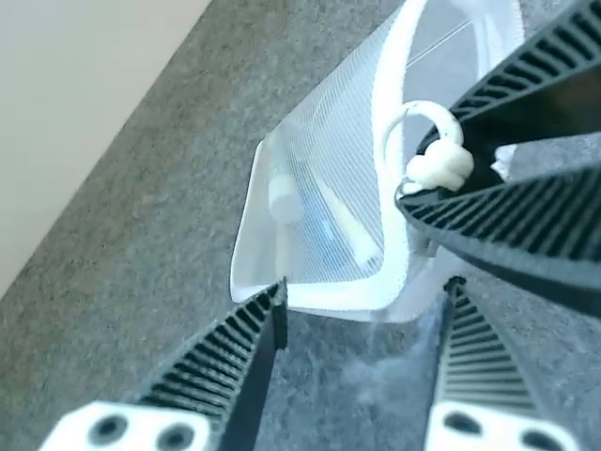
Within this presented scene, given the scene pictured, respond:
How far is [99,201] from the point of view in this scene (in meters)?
0.40

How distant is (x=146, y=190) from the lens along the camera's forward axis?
383 millimetres

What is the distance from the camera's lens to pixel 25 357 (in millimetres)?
372

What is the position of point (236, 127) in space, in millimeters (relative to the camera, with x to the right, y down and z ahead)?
(-57, -84, 366)

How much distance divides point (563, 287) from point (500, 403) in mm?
23

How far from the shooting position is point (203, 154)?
1.214 feet

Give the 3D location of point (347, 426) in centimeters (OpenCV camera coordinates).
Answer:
(2.6, 11.7, 24.8)

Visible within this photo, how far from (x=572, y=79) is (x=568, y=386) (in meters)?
0.19

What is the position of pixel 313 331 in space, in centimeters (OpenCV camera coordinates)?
(0.7, 6.9, 27.6)

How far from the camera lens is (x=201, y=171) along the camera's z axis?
36.4cm

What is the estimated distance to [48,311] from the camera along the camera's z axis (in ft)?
1.25

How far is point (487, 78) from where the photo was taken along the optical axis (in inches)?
3.90

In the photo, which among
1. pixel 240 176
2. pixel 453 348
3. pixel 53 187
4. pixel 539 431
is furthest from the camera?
pixel 53 187

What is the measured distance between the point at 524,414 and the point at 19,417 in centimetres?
41.2

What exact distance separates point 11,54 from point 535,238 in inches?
16.69

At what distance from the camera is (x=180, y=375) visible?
0.09 meters

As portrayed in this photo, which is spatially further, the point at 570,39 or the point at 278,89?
the point at 278,89

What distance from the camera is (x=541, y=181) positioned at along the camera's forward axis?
0.08 metres

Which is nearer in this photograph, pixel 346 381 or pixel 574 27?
pixel 574 27

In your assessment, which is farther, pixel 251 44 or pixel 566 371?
pixel 251 44

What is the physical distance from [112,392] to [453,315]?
0.998 feet

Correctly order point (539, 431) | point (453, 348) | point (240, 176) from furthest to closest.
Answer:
point (240, 176)
point (453, 348)
point (539, 431)

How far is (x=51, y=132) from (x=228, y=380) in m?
0.41
